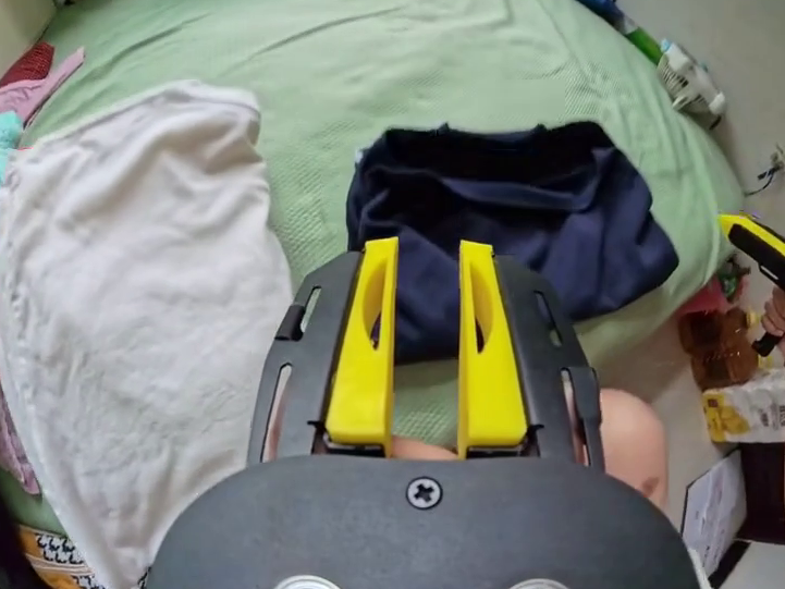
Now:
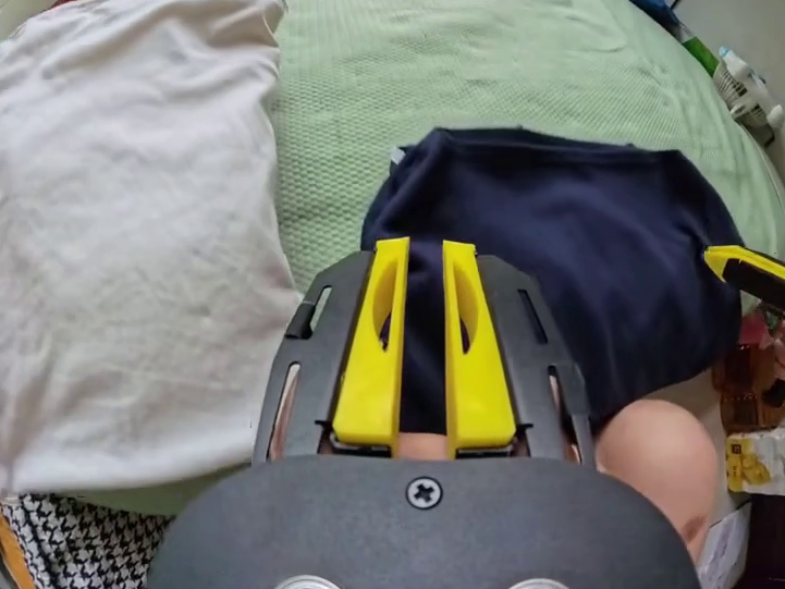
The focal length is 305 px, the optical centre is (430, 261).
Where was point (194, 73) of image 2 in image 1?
[203, 207]
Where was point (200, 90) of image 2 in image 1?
[215, 224]
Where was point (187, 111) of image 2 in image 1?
[211, 246]
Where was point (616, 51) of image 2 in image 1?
[558, 72]
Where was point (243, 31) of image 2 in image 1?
[232, 154]
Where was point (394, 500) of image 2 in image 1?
on the gripper
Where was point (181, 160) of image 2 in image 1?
[223, 292]
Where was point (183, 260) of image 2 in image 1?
[251, 368]
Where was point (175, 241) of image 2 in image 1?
[242, 356]
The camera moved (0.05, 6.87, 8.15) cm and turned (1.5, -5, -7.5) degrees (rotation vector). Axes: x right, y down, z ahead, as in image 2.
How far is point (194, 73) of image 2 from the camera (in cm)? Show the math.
Same point in image 1: (203, 207)
Lens distortion: too large to triangulate
Depth by eye ≈ 15.3 cm
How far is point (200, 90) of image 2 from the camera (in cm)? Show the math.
Same point in image 1: (215, 224)
Lens distortion: too large to triangulate
Depth by eye ≈ 15.4 cm
